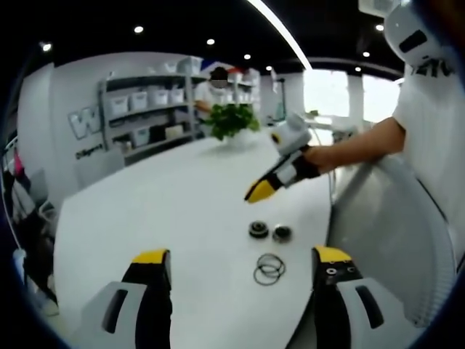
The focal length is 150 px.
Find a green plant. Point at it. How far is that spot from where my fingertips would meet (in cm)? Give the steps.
Where the fingertips would meet: pixel (241, 250), depth ≈ 11.6 cm
Green plant: pixel (228, 119), depth ≈ 86.5 cm
Forward = object depth − fingertip depth = 86.5 − 11.6 = 74.9 cm
Right of the fingertips ≈ -5.7 cm
Down from the fingertips ≈ -40.4 cm
Distance = √(forward² + right² + down²) = √(74.9² + (-5.7)² + (-40.4)²) = 85.3 cm
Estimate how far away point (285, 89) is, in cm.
456.4
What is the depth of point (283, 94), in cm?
200.6
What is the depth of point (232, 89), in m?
3.432
